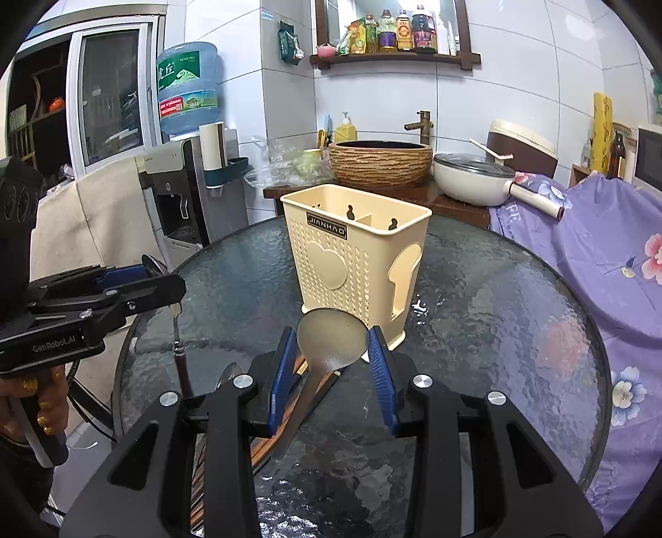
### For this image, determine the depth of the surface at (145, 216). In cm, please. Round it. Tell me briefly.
Roughly 91 centimeters.

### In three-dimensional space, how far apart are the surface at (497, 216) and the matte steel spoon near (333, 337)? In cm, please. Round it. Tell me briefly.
Straight line: 73 centimeters.

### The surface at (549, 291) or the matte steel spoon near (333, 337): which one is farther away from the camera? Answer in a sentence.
The farther one is the surface at (549, 291).

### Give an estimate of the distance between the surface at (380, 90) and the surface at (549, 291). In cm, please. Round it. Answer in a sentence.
My estimate is 106 centimeters.

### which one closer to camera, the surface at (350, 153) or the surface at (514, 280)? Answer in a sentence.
The surface at (514, 280) is the nearer one.

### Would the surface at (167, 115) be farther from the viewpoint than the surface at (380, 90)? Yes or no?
no

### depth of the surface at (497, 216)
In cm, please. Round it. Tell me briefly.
Close to 63 centimeters.

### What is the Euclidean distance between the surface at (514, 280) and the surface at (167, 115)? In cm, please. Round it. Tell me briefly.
approx 116 centimeters

